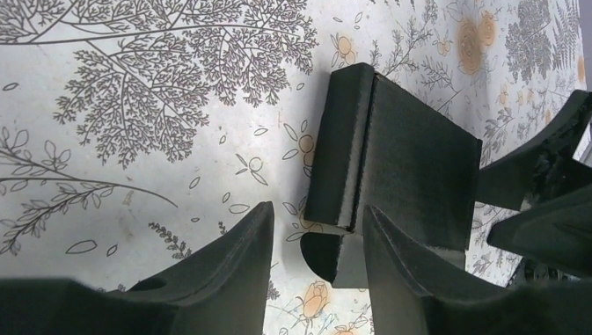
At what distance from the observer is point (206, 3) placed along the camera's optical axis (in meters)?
0.155

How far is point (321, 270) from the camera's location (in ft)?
0.554

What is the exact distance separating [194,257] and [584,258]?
213mm

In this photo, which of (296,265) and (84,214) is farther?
(296,265)

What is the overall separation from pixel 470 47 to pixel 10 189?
0.310m

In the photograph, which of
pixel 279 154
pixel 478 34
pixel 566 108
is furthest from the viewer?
pixel 478 34

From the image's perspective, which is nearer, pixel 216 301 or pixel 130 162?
pixel 216 301

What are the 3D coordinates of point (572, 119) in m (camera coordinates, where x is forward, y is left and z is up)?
(0.256, -0.200, 0.035)

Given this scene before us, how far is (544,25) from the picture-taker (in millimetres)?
418

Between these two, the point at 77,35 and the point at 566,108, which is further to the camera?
the point at 566,108

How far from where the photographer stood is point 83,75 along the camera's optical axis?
12.8cm

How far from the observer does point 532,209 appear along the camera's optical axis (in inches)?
7.91

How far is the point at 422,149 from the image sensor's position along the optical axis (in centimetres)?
20.8

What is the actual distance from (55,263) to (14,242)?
0.013 meters

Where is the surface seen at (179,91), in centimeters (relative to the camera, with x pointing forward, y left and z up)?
(14.9, 4.4, 3.0)

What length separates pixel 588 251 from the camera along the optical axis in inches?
7.66

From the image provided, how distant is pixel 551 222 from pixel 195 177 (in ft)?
0.607

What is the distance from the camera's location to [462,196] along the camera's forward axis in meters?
0.239

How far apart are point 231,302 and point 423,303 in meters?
0.040

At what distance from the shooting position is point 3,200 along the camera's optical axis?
0.383ft

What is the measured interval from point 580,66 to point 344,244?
1.861 feet

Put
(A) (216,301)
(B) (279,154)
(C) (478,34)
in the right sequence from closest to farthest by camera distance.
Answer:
(A) (216,301), (B) (279,154), (C) (478,34)

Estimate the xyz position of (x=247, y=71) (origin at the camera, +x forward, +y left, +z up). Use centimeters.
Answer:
(16.8, 2.1, 4.2)
